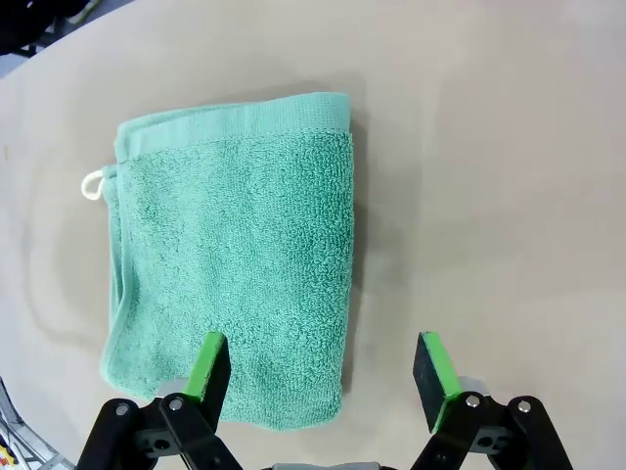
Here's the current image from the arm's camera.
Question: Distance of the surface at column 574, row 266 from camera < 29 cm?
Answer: Yes.

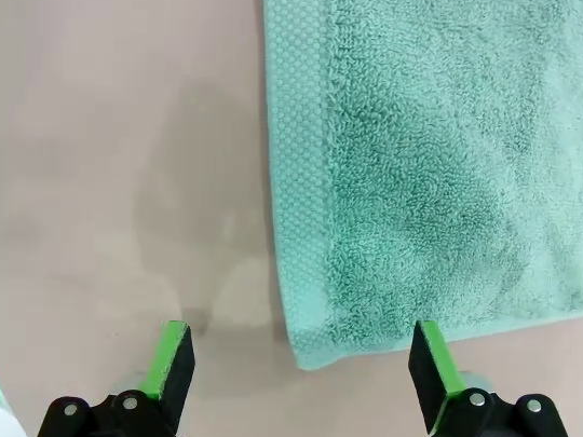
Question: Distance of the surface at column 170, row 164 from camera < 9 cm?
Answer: No.

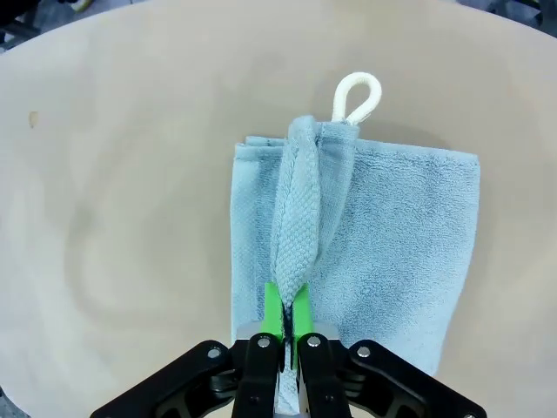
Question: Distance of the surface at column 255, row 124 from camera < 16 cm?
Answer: No.

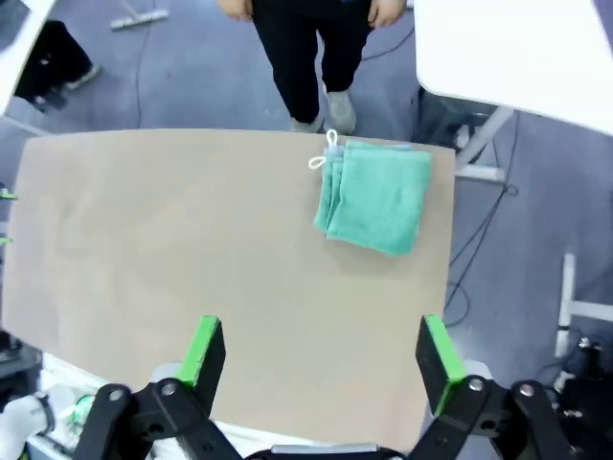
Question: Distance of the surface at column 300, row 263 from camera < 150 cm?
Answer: Yes.

